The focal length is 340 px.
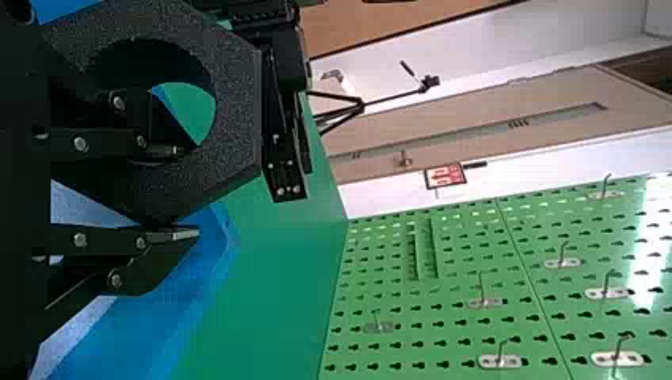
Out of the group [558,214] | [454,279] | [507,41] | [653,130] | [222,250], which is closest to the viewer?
[222,250]

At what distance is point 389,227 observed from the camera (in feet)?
3.759

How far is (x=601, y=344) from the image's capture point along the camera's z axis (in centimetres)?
64.6

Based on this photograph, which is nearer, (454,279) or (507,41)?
(454,279)

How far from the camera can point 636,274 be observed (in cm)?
74.5

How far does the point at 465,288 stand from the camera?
2.768 feet

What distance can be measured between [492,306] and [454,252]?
20.4 cm

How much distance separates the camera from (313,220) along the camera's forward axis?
0.909 metres

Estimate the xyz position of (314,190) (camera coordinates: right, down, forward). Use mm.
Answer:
(-65, -7, 971)

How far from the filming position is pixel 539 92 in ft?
6.504

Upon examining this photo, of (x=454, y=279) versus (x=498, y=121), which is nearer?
(x=454, y=279)

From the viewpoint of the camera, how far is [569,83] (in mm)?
1966

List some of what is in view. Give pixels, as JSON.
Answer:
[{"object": "nut", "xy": [235, 103]}]

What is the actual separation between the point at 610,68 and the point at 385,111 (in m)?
1.349

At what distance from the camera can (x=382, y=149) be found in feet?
6.348

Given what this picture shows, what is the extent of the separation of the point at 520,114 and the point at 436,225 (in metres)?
1.124

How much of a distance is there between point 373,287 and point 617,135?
4.100 feet

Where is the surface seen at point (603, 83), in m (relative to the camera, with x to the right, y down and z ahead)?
(1.436, -0.597, 1.830)
